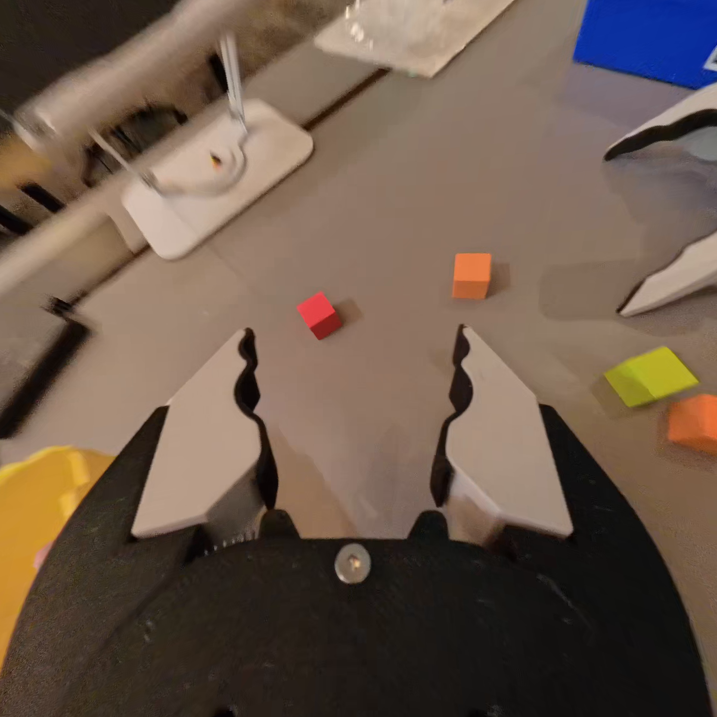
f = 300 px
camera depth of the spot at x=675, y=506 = 17 centimetres
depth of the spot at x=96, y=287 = 35 centimetres
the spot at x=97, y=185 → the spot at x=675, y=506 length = 246 centimetres
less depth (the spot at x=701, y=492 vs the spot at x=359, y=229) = the spot at x=701, y=492
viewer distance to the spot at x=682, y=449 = 18 centimetres
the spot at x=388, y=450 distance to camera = 22 centimetres
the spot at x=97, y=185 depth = 168 centimetres
